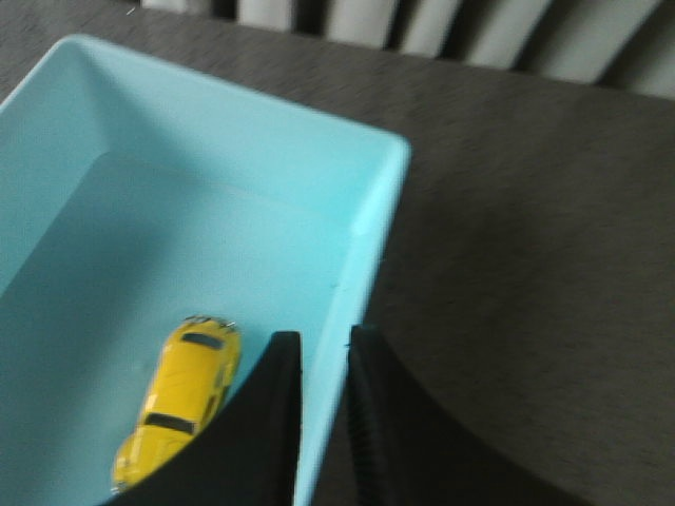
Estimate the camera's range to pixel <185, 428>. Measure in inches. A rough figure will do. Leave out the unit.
11
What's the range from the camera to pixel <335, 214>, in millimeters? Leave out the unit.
419
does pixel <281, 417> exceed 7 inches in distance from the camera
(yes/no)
no
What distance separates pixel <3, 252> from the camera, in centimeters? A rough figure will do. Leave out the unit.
35
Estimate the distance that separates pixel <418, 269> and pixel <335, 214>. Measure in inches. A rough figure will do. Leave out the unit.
3
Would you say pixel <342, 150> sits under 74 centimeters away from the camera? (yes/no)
yes
